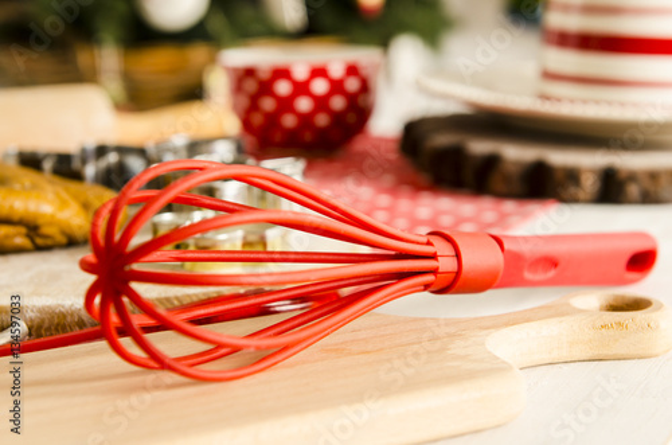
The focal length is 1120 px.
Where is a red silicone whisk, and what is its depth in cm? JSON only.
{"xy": [343, 273], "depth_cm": 50.7}
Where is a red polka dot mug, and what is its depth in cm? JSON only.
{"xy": [303, 93], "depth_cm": 91.5}
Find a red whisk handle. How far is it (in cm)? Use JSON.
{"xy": [538, 261], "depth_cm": 58.3}
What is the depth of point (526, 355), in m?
0.542
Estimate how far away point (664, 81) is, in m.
0.789
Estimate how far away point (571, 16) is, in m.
0.808
